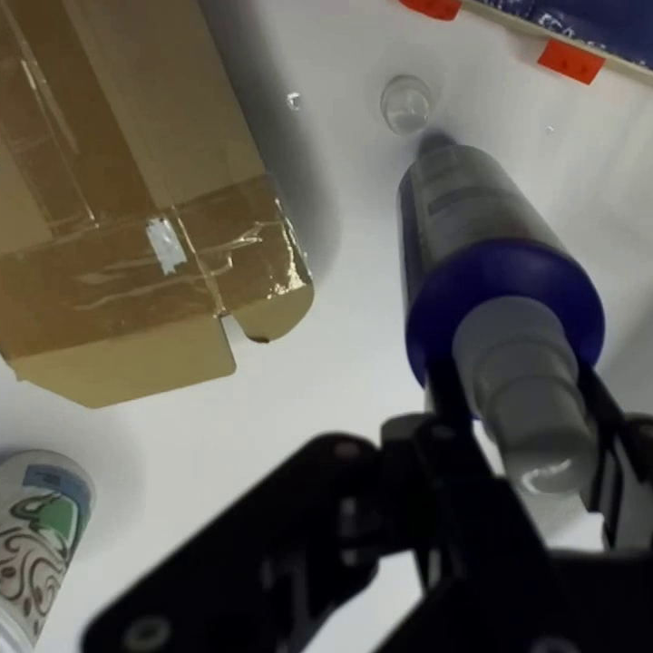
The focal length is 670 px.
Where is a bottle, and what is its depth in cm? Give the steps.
Position in the image: (505, 309)
Opposite edges: (406, 319), (602, 309)
Span in the image = √((602 - 406)² + (319 - 309)²) = 196 px
Physical span ≈ 4.8 cm
Distance from the camera = focal length · physical span / span in the image = 670 · 4.8 / 196 = 16.4 cm
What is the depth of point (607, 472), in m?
0.13
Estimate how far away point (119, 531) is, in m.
0.42
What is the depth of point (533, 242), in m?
0.16
